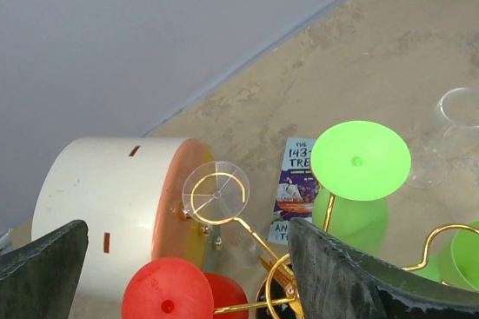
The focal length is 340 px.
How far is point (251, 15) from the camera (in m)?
0.681
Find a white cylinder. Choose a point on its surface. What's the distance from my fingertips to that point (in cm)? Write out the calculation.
Where the fingertips would meet: pixel (186, 226), depth ≈ 14.8 cm
White cylinder: pixel (120, 184), depth ≈ 38.4 cm
Forward = object depth - fingertip depth = 38.4 - 14.8 = 23.6 cm
Right of the fingertips ≈ -8.8 cm
Down from the fingertips ≈ -0.8 cm
Total distance = √(forward² + right² + down²) = √(23.6² + (-8.8)² + (-0.8)²) = 25.2 cm
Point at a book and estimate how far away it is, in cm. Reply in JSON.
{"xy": [298, 186], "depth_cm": 57.6}
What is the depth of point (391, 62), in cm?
66.0
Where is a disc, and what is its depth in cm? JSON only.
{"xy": [360, 158], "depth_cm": 27.6}
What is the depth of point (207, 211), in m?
0.291
